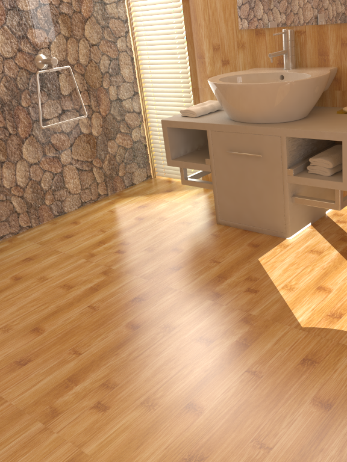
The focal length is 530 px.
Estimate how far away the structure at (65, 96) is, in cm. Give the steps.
Endpoints: (43, 54), (43, 128)
Real size ~ 42.5 cm
Size in pixels = 128 - 54 = 74 px
Depth = focal length * real size / size in pixels = 530 * 42.5 / 74 = 304.4 cm
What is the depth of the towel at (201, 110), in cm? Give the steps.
Endpoints: (182, 115), (220, 103)
Real size ~ 22.6 cm
Size in pixels = sqrt((220 - 182)**2 + (115 - 103)**2) = 40 px
Depth = focal length * real size / size in pixels = 530 * 22.6 / 40 = 299.4 cm
